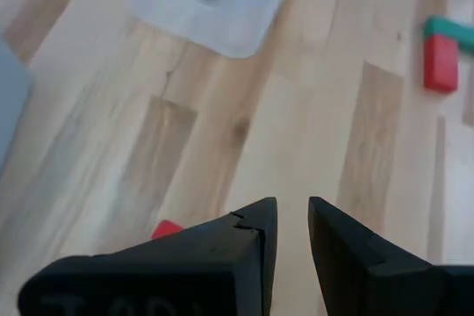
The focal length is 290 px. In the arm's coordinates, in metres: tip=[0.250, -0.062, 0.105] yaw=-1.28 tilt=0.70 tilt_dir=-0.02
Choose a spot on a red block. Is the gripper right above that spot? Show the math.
Red block: at (441, 45)
Spot straight below the gripper: (244, 231)
Gap right in the image ≈ 0.206 m
Gap up in the image ≈ 0.194 m
Image right, in the arm's axes = (cos(yaw), sin(yaw)) = (cos(-1.28), sin(-1.28)) = (0.287, -0.958)
Image up, in the arm's axes = (-sin(yaw), cos(yaw)) = (0.958, 0.287)
Move = gap right * image right + gap up * image up = 0.206 * (0.287, -0.958) + 0.194 * (0.958, 0.287) = (0.245, -0.142) m
Goal = tip + move = (0.250, -0.062) + (0.245, -0.142) = (0.495, -0.204) m
Length of the move = sqrt(0.245^2 + (-0.142)^2) = 0.283 m
Lined up (within 0.02 m)? 0.283 >= 0.02, so no
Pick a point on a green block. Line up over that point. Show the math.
Green block: at (470, 36)
Spot straight below the gripper: (244, 231)
Gap right in the image ≈ 0.251 m
Gap up in the image ≈ 0.216 m
Image right, in the arm's axes = (cos(yaw), sin(yaw)) = (cos(-1.28), sin(-1.28)) = (0.287, -0.958)
Image up, in the arm's axes = (-sin(yaw), cos(yaw)) = (0.958, 0.287)
Move = gap right * image right + gap up * image up = 0.251 * (0.287, -0.958) + 0.216 * (0.958, 0.287) = (0.279, -0.178) m
Goal = tip + move = (0.250, -0.062) + (0.279, -0.178) = (0.529, -0.240) m
Length of the move = sqrt(0.279^2 + (-0.178)^2) = 0.331 m
Lined up before the move (within 0.02 m)? 0.331 >= 0.02, so no
